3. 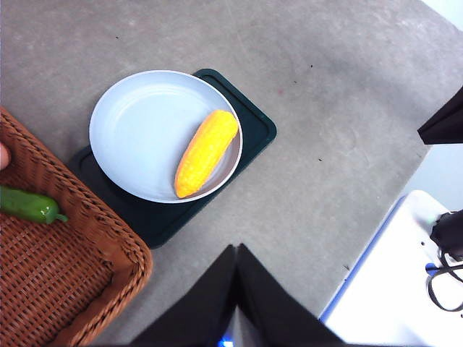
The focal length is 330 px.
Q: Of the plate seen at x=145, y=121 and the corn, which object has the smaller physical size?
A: corn
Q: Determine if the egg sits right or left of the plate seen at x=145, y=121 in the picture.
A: left
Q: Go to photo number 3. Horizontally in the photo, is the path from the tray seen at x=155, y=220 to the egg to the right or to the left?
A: left
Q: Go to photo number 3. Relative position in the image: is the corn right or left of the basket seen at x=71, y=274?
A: right
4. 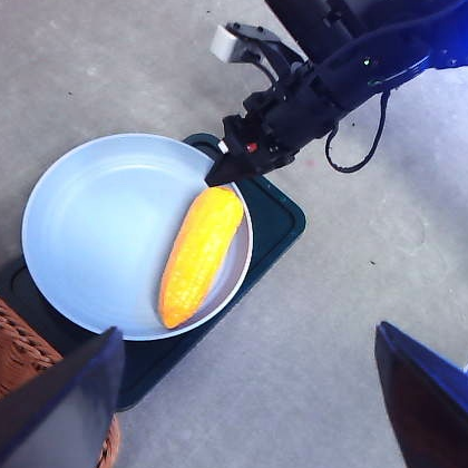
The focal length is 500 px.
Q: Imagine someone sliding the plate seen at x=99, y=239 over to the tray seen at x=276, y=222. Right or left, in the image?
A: right
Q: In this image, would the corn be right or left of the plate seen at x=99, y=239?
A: right
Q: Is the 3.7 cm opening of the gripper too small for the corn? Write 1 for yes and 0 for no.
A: 1
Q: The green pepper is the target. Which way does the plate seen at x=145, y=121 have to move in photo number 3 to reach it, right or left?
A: left
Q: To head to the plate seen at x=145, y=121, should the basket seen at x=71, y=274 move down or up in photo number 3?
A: up
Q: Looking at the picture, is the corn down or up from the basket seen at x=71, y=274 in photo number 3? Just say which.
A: up
